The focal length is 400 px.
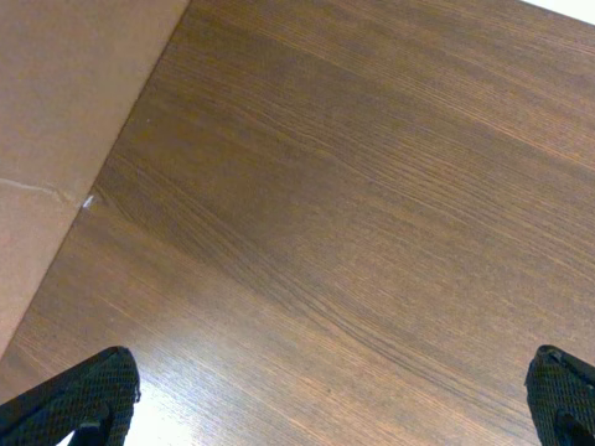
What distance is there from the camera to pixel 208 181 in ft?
1.625

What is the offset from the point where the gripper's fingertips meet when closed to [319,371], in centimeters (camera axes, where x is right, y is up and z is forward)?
(1.6, -12.5, 33.5)

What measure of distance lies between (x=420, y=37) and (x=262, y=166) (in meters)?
0.236

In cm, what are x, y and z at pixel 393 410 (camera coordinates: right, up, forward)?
(9.9, -19.3, 40.4)

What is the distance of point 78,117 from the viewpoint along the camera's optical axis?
49.5cm

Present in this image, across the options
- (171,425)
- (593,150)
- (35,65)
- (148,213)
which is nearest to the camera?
(593,150)

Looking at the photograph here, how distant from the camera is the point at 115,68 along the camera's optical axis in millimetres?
505

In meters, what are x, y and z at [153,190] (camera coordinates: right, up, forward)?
(-0.175, 0.040, 0.514)

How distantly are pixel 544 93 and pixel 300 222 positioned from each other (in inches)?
11.79

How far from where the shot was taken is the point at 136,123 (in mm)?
534

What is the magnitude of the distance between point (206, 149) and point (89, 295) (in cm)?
22.9

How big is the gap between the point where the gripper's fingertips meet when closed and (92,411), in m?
0.050

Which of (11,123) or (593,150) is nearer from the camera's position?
(593,150)

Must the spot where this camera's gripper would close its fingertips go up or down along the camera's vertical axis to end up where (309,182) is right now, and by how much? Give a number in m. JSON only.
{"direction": "up", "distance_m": 0.080}

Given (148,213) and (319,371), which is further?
(148,213)

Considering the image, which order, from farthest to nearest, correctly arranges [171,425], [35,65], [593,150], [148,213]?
[148,213] > [171,425] > [35,65] > [593,150]

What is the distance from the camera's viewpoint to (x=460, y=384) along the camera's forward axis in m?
0.390

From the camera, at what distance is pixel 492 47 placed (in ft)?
1.398

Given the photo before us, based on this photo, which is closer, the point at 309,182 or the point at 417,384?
the point at 417,384

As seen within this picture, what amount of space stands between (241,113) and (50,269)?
312 mm

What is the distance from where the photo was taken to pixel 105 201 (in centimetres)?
53.0

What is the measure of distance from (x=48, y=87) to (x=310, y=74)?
282 mm

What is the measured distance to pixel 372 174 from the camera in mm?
443

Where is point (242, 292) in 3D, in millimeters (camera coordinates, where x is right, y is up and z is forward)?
(-61, -79, 465)

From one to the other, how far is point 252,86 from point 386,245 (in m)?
0.253

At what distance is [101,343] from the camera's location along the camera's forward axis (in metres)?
0.504

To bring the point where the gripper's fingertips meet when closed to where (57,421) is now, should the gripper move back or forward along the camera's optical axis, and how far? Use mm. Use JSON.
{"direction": "back", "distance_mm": 21}
